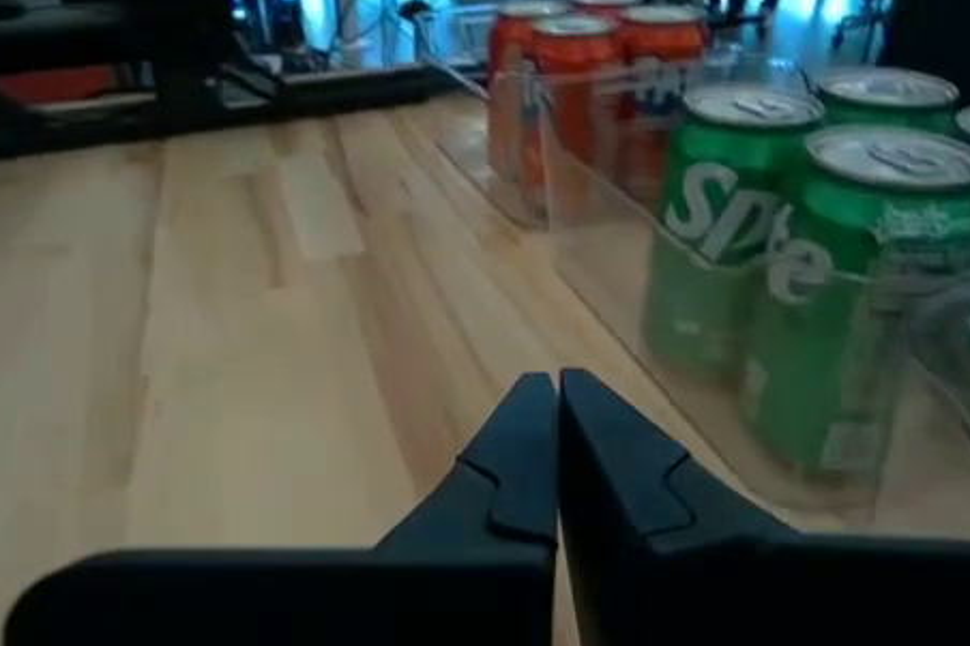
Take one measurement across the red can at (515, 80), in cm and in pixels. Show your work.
Physical span ≈ 12.1 cm
Opposite edges: (495, 170), (534, 1)
Span in the image = √((534 - 495)² + (170 - 1)²) = 173 px
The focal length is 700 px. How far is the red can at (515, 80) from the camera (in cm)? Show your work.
Distance from the camera = focal length · physical span / span in the image = 700 · 12.1 / 173 = 49.0 cm
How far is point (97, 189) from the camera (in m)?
0.55
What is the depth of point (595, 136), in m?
0.45
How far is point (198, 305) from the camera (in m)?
0.40
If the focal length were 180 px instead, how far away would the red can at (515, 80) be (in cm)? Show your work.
Distance from the camera = focal length · physical span / span in the image = 180 · 12.1 / 173 = 12.6 cm
